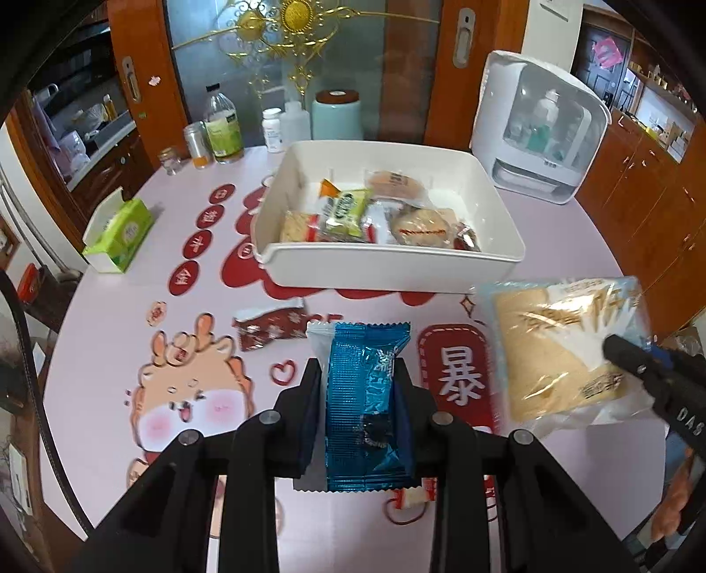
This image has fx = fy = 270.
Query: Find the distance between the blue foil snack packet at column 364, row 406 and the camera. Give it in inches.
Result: 3.8 inches
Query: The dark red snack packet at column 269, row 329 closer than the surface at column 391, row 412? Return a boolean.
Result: false
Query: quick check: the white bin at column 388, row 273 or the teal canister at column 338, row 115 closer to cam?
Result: the white bin
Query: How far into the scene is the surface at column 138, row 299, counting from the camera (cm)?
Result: 32.4 centimetres
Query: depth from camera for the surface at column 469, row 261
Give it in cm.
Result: 26.8 centimetres
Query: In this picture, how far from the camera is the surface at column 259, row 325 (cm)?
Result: 29.5 centimetres
